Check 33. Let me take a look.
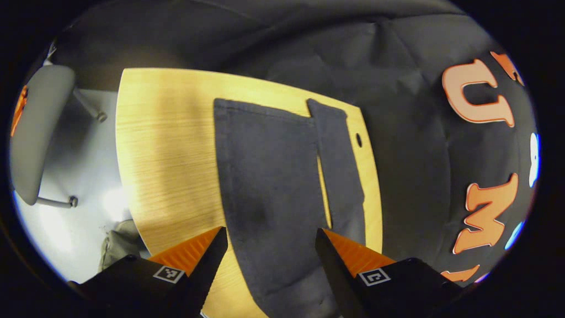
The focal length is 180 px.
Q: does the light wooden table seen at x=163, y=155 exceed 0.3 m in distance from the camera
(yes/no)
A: No.
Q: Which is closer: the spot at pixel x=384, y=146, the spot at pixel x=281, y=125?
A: The spot at pixel x=281, y=125.
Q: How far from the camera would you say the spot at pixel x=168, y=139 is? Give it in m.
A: 0.183 m.
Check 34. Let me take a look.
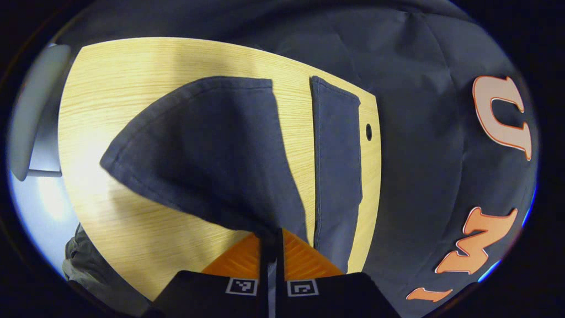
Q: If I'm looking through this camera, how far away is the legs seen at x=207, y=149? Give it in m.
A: 0.179 m.
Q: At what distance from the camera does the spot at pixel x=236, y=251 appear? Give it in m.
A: 0.101 m.
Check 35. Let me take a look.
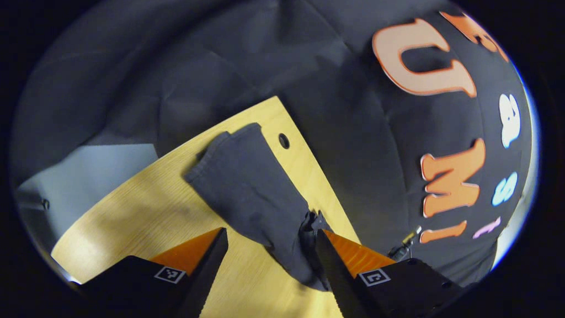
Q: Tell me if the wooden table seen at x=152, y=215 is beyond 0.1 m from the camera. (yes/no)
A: Yes.
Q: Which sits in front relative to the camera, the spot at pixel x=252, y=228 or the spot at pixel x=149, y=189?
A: The spot at pixel x=149, y=189.
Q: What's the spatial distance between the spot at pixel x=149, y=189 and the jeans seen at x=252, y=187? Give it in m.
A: 0.193 m.
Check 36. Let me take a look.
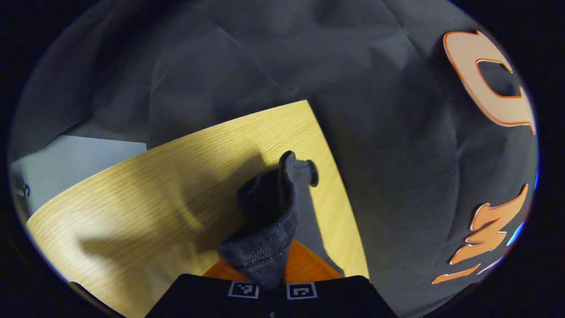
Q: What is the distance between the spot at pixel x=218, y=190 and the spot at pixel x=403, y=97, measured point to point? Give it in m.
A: 0.426 m.
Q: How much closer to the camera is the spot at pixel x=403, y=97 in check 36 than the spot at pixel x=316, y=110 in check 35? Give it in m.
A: 0.316 m.
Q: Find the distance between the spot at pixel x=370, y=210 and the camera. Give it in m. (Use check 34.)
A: 0.619 m.
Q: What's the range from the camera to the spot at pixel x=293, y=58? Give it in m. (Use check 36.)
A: 0.406 m.
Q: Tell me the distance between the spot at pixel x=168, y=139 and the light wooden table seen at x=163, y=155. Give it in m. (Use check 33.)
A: 0.024 m.
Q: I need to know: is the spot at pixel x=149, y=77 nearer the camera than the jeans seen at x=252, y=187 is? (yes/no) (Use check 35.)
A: No.
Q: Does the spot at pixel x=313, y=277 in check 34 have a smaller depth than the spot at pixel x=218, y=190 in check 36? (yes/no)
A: Yes.
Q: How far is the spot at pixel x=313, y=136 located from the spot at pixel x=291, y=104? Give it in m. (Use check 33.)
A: 0.096 m.
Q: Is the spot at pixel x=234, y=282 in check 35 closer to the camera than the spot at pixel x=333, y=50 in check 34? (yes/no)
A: Yes.
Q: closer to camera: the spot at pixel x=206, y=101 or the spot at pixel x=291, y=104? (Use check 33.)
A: The spot at pixel x=206, y=101.
